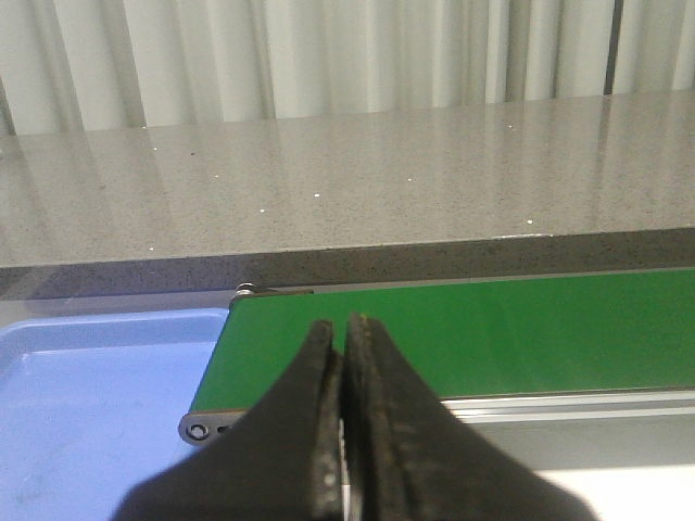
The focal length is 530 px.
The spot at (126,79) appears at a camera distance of 45.0 inches.
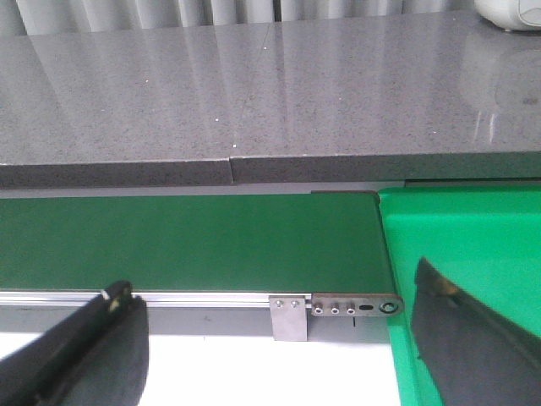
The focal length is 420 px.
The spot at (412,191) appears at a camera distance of 21.4 inches.
